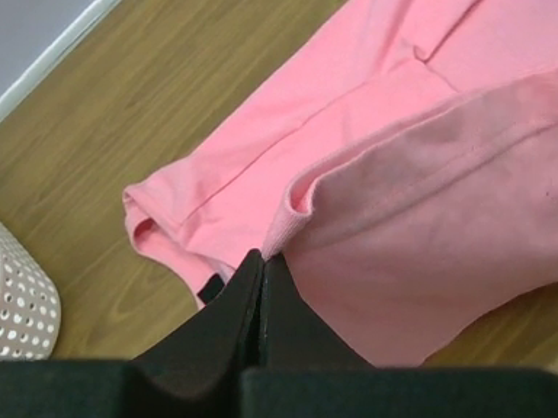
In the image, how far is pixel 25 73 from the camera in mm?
641

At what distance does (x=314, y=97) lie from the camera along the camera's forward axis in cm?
41.6

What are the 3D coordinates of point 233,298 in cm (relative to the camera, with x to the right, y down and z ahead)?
(-0.9, 1.7, 10.9)

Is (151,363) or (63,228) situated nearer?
(151,363)

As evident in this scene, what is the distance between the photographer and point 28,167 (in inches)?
22.16

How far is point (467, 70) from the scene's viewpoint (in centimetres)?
37.2

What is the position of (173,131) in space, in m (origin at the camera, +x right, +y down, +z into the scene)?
(-0.090, -0.067, 0.487)

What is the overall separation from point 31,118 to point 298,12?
0.311m

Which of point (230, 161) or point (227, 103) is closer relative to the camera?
point (230, 161)

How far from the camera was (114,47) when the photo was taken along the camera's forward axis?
577 millimetres

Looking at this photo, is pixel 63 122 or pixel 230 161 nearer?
pixel 230 161

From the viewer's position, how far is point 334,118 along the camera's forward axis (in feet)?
1.316

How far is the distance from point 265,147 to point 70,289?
0.664ft

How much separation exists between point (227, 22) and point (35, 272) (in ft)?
0.882

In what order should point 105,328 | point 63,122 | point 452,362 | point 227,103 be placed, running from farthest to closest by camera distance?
point 63,122, point 227,103, point 105,328, point 452,362

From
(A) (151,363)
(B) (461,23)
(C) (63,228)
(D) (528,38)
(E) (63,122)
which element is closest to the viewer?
(A) (151,363)

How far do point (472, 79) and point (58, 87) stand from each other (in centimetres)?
42.6

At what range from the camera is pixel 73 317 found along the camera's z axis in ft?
1.495

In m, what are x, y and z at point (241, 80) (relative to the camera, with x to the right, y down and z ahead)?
(-0.031, -0.107, 0.472)

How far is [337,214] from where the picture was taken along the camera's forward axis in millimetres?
159

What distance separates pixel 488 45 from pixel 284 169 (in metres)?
0.161

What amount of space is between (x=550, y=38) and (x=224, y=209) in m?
0.245

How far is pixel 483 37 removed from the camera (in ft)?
1.233
